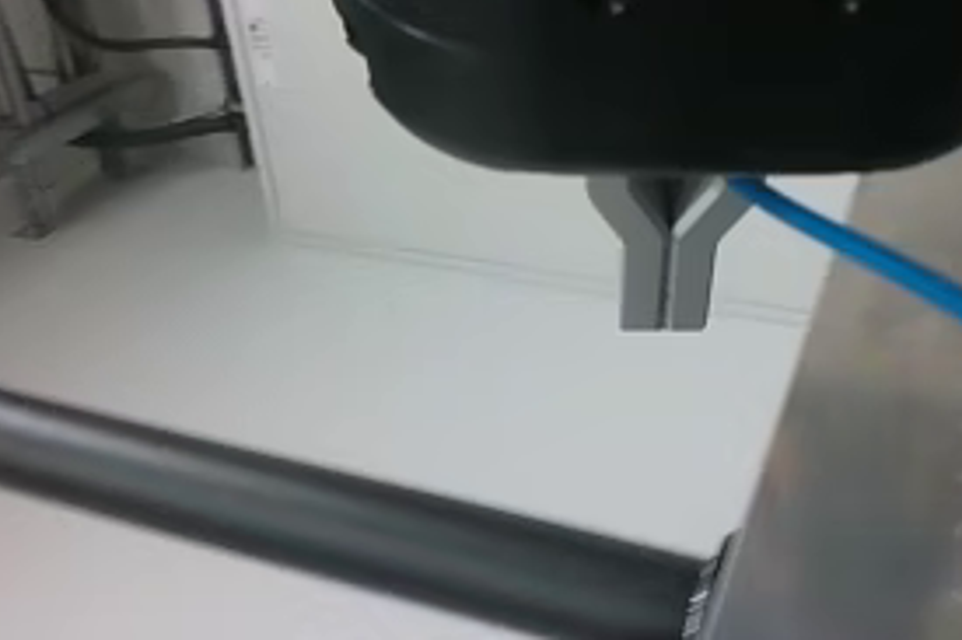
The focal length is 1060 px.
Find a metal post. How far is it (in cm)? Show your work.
Pixel: (533, 578)
Edge pixels: (245, 555), (269, 456)
Size in the image = sqrt((269 - 245)**2 + (555 - 456)**2) = 102 px
Physical size ~ 2.8 cm
Distance from the camera = focal length * physical size / size in the image = 1060 * 2.8 / 102 = 29.1 cm
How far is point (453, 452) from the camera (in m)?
1.288
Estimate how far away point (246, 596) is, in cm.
114.5
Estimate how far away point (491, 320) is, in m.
1.538
